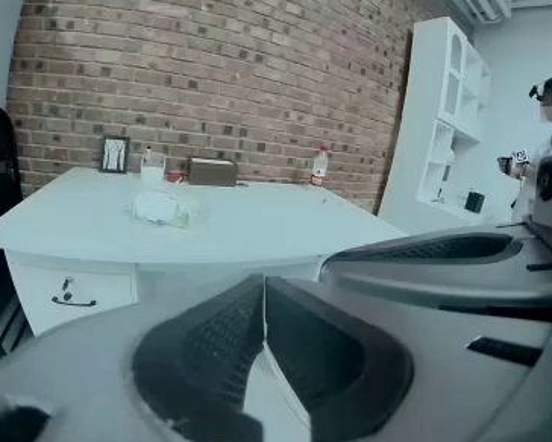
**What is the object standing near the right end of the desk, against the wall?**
Bottle

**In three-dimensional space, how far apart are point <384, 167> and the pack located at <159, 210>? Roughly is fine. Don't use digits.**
One hundred forty-five centimetres

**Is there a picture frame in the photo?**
Yes, there is.

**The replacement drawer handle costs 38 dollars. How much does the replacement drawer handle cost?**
The replacement drawer handle costs 38 dollars.

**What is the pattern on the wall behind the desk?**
Brick

